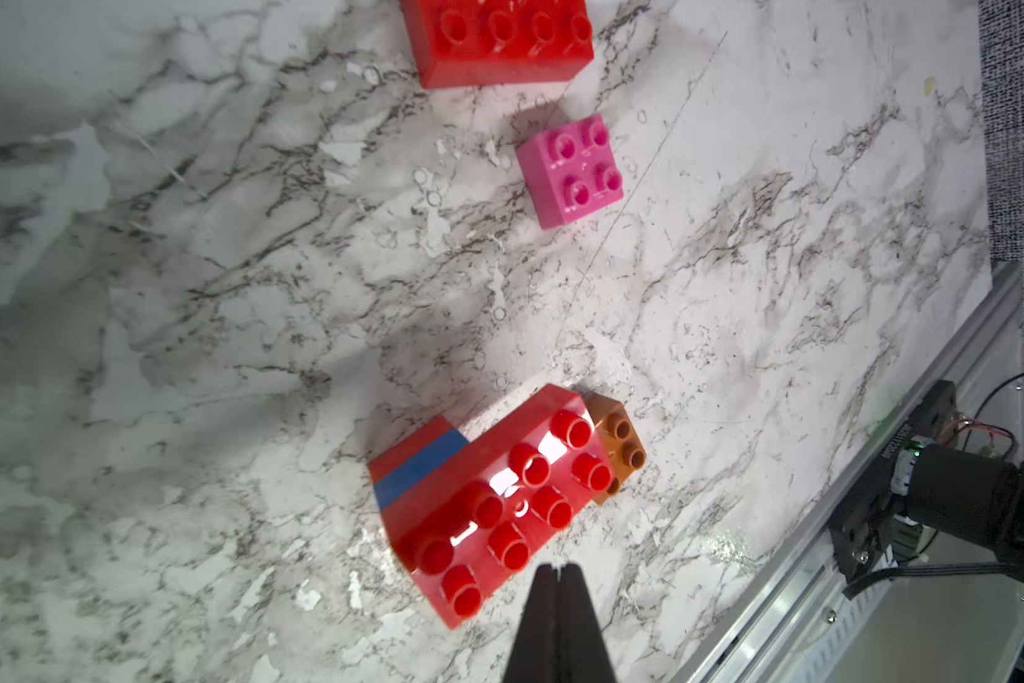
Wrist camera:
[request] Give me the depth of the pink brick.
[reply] 14.9 cm.
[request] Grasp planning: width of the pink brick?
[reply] 3.5 cm.
